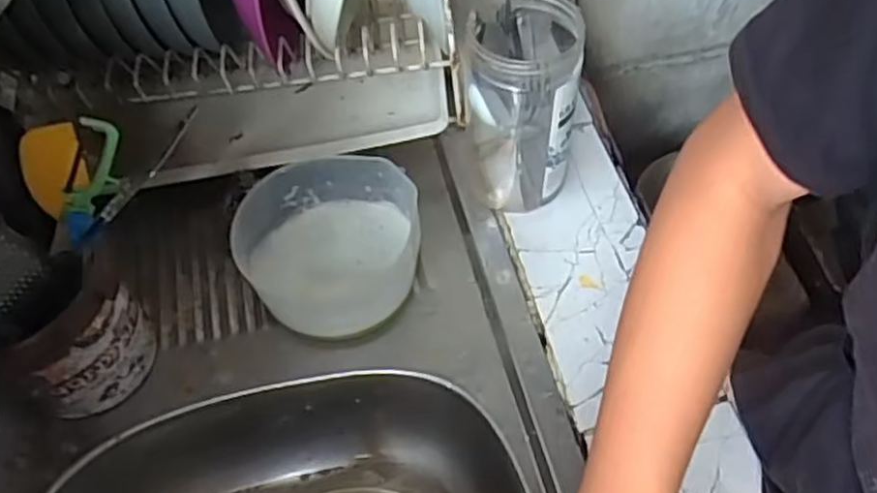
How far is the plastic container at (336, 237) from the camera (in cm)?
61.7
